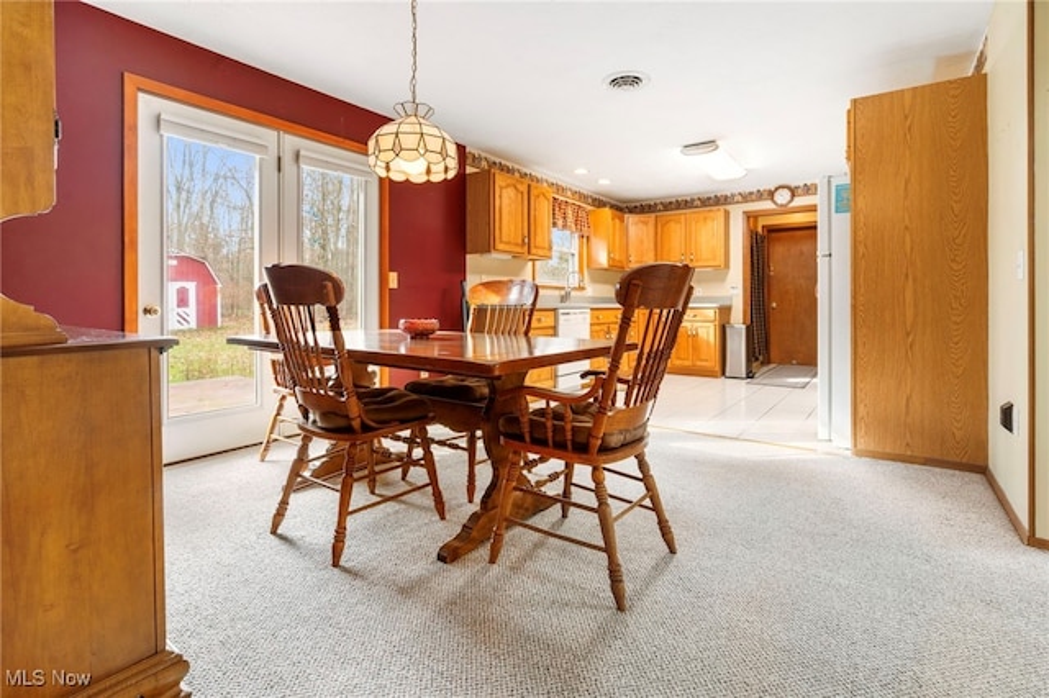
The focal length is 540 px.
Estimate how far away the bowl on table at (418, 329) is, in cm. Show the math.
Opposite edges: (398, 328), (439, 328)
Physical size: about 18.8 cm
Size in pixels = 439 - 398 = 41 px
Distance = focal length * physical size / size in pixels = 540 * 18.8 / 41 = 247.6 cm
